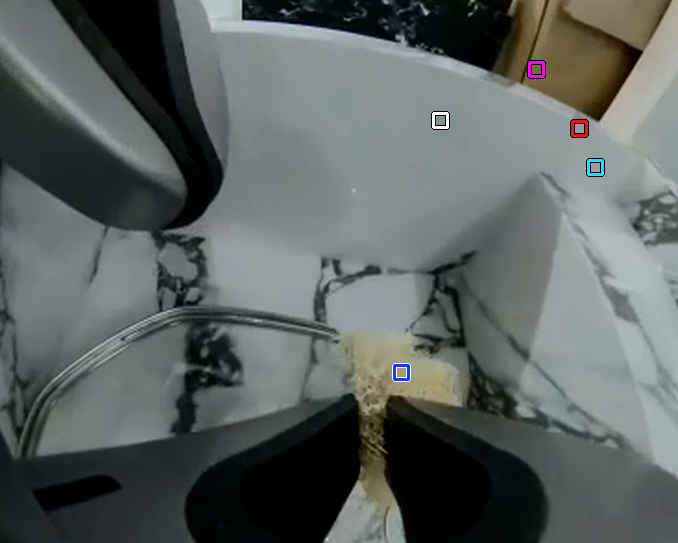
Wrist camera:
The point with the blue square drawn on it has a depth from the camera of 0.114 m.
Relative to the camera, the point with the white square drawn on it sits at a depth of 0.134 m.
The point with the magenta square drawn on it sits 0.366 m from the camera.
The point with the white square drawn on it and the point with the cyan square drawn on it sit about 0.116 m from each other.
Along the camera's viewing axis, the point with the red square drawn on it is 0.117 m out.
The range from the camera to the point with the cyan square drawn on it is 0.133 m.
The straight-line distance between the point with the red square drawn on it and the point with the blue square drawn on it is 0.171 m.
